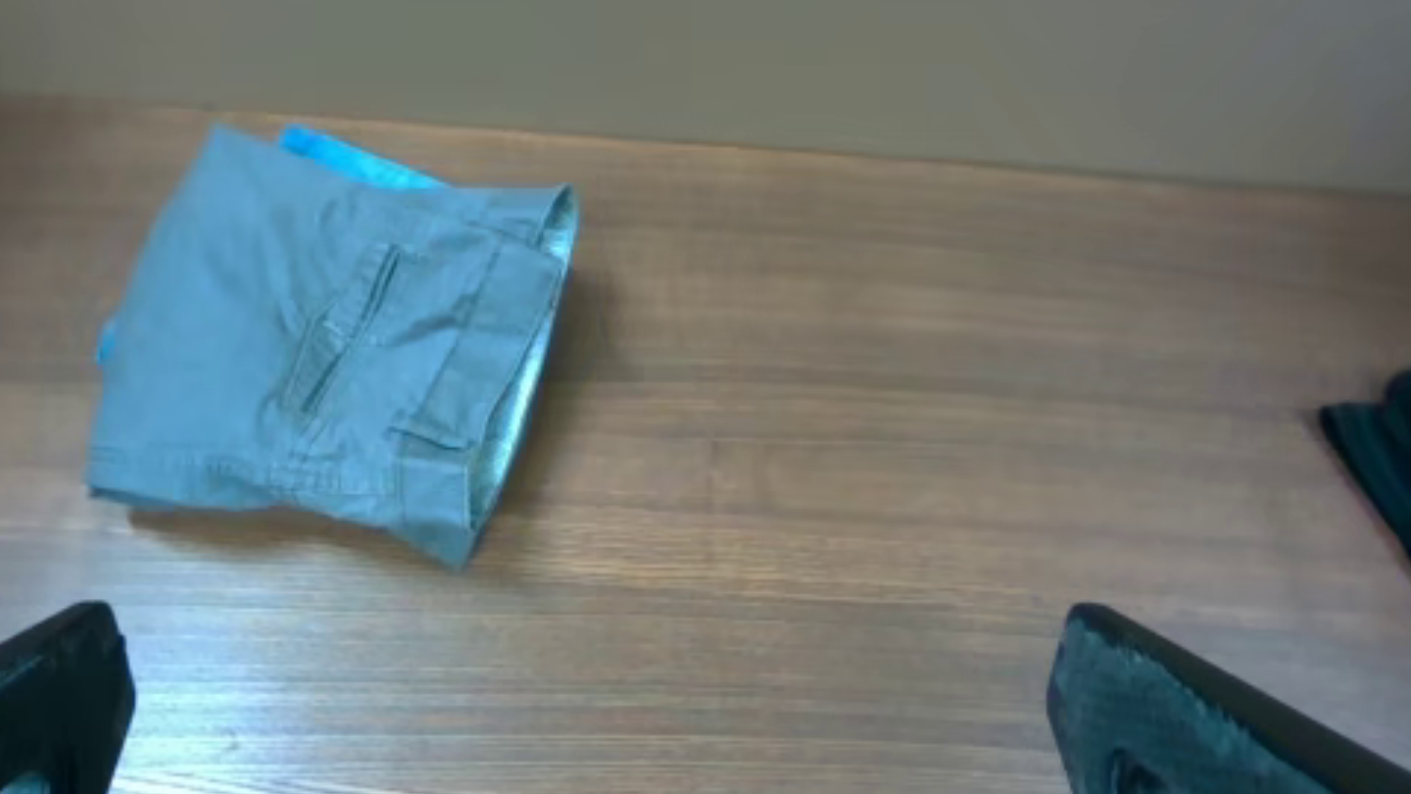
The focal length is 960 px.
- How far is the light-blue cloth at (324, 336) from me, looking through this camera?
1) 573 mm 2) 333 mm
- 1) 573 mm
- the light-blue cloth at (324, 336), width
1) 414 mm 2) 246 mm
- 2) 246 mm
